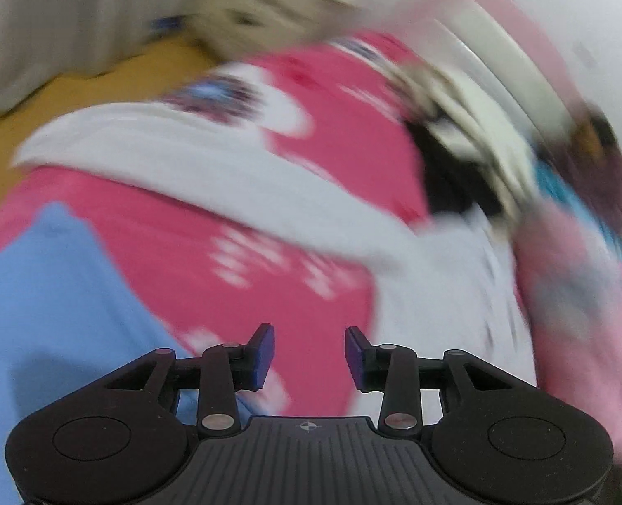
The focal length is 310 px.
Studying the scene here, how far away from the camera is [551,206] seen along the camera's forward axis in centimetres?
54.2

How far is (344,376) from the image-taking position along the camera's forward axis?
238mm

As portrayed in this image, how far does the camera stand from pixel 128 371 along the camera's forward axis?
0.075m

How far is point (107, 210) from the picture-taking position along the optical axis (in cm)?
18.3

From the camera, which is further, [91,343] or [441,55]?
[441,55]

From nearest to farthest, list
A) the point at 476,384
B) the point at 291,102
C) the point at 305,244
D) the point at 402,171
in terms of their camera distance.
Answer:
the point at 476,384 < the point at 305,244 < the point at 291,102 < the point at 402,171

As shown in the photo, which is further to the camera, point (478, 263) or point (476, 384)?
point (478, 263)

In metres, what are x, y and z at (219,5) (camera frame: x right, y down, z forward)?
(-0.355, -0.964, 0.876)

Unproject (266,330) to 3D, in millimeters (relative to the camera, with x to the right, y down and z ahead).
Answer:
(-18, 32, 124)

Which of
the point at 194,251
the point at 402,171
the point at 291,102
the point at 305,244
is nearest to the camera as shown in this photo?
the point at 194,251

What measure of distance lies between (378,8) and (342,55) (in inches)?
31.71

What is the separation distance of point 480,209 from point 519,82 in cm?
90.3

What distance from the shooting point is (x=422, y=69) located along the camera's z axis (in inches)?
23.86

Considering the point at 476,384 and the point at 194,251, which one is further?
the point at 194,251

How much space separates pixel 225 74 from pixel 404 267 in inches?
12.18

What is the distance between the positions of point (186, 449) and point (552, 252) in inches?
27.70

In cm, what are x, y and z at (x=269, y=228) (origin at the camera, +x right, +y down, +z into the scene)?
(-3.4, -2.0, 25.6)

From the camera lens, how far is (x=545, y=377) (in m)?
0.479

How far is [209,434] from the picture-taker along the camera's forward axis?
0.184 ft

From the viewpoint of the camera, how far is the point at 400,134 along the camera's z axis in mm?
515

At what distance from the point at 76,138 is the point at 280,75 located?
0.292m

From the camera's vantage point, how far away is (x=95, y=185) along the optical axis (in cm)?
18.4

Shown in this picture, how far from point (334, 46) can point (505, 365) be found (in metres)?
0.688
